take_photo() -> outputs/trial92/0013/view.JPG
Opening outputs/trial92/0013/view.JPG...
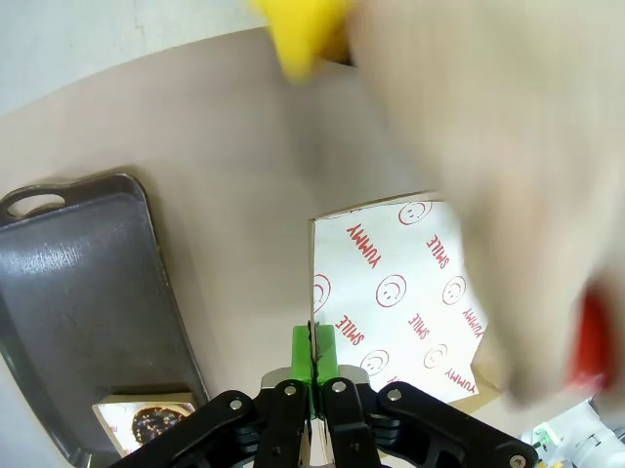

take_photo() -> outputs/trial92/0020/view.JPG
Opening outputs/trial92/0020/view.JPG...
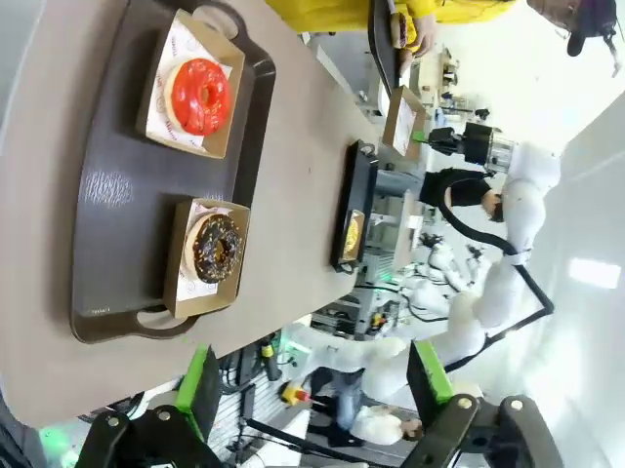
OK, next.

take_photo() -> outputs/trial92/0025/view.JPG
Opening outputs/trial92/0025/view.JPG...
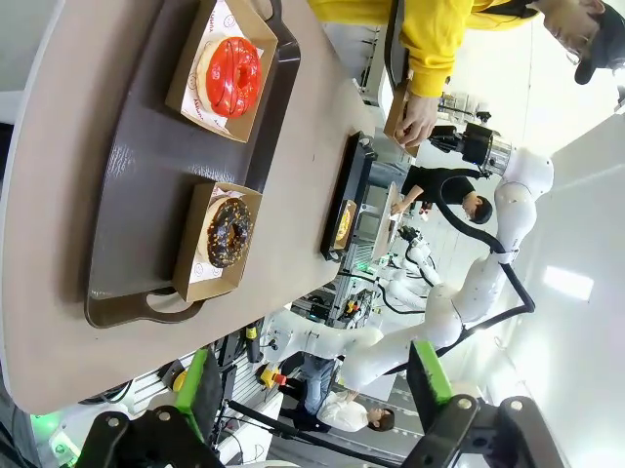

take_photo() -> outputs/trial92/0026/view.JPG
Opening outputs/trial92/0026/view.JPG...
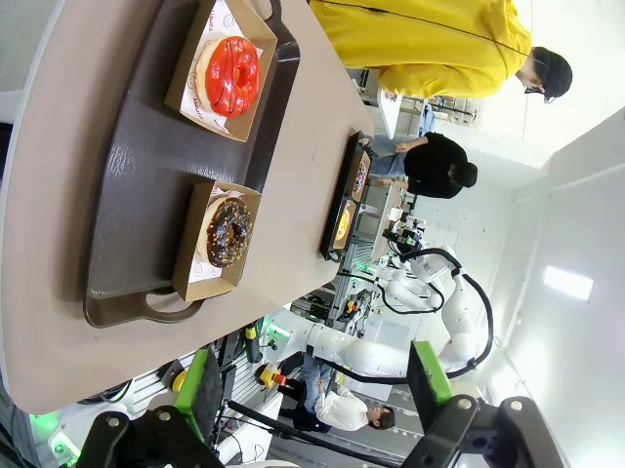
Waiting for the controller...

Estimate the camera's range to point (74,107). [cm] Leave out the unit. 22.3
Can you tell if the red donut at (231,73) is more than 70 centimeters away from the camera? No.
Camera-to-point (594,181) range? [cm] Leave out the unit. 253.2
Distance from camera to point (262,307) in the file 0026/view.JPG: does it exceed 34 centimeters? Yes.
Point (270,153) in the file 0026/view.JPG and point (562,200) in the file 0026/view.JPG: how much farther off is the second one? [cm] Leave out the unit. 266.3
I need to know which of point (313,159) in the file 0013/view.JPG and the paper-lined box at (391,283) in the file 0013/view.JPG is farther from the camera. point (313,159) in the file 0013/view.JPG
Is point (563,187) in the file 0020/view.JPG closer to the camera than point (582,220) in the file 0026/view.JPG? No.
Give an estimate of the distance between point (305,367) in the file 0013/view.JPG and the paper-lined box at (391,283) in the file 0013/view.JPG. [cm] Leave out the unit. 5.6
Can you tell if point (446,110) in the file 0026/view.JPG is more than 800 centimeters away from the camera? No.
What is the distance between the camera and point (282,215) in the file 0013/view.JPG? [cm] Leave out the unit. 32.2
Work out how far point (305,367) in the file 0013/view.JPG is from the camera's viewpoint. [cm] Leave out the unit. 11.6
